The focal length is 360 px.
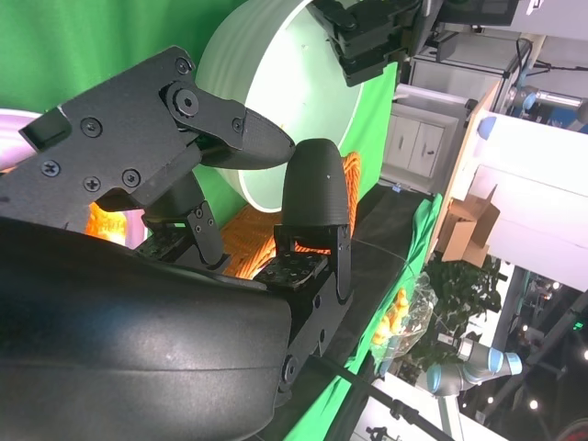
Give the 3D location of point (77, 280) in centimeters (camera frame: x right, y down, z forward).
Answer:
(-4.0, 1.1, 6.5)

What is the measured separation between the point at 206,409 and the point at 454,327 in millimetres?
4755

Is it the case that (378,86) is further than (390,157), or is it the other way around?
(390,157)

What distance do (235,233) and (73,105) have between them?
0.323 m

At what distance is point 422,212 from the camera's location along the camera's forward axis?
1.304 m

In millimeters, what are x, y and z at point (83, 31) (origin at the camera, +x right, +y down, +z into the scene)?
(-131, -114, 214)

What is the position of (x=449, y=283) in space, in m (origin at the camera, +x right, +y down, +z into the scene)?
(1.861, 0.788, 4.390)

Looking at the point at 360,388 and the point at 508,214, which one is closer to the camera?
the point at 360,388

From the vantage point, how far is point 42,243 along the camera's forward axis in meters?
0.067

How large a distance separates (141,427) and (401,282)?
1186 mm

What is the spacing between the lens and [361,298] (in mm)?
1087

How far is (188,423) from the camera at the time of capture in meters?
0.075

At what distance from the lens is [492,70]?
6.870ft

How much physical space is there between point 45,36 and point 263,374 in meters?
0.225

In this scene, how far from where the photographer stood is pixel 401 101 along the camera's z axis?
88.29 inches

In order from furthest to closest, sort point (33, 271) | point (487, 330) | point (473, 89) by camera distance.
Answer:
point (487, 330), point (473, 89), point (33, 271)

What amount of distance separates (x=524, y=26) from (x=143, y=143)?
269.5 cm

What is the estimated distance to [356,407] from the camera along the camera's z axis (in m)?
1.231

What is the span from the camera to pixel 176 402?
2.84 inches

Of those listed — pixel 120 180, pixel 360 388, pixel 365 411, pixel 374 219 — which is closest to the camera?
pixel 120 180

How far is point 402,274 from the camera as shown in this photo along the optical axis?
1.180 metres

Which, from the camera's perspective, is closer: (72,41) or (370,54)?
(72,41)

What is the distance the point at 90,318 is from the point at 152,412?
23mm
